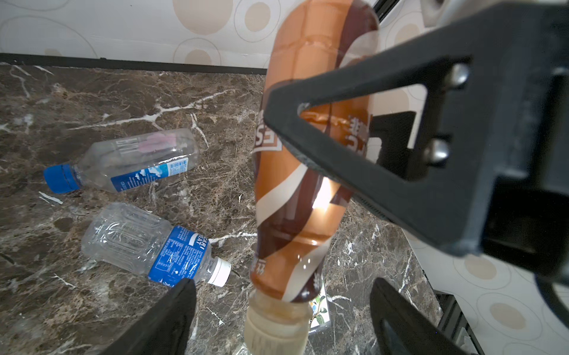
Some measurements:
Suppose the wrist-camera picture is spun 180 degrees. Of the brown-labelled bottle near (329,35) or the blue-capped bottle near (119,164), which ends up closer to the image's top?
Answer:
The blue-capped bottle.
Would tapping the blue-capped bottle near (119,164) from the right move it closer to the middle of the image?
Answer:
No.
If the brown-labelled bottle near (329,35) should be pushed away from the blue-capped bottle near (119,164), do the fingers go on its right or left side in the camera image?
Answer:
Left.
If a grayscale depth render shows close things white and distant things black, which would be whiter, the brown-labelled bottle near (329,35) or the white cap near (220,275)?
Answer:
The brown-labelled bottle.
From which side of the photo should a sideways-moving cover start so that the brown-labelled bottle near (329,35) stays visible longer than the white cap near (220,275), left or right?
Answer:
Left.
